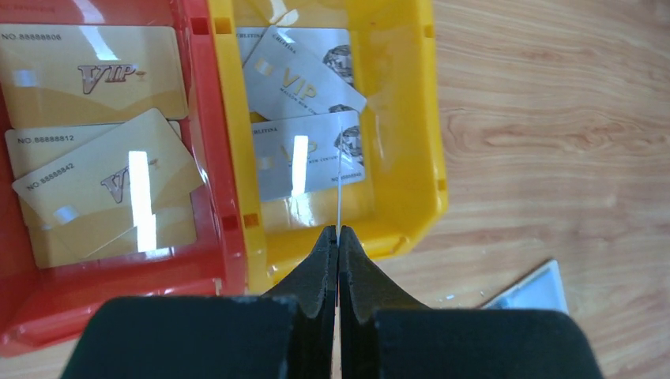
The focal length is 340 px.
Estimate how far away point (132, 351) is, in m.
0.030
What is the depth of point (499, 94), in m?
0.314
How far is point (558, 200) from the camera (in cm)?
35.7
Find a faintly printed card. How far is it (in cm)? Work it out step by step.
Pixel: (299, 144)
Edge pixels: (304, 117), (314, 191)
Size in the image = sqrt((314 - 304)^2 + (191 - 117)^2) = 75 px
Real size ≈ 5.4 cm
Depth = focal length * real size / size in the image = 340 * 5.4 / 75 = 24.5 cm
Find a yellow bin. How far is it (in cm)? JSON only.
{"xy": [394, 207], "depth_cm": 24.6}
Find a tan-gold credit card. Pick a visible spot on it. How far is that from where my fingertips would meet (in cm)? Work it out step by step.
Where the fingertips would meet: pixel (337, 233), depth ≈ 14.9 cm
Tan-gold credit card: pixel (87, 74), depth ≈ 19.1 cm
Forward = object depth - fingertip depth = 19.1 - 14.9 = 4.2 cm
Right of the fingertips ≈ -14.2 cm
Down from the fingertips ≈ -8.4 cm
Total distance = sqrt(forward^2 + right^2 + down^2) = sqrt(4.2^2 + (-14.2)^2 + (-8.4)^2) = 17.0 cm
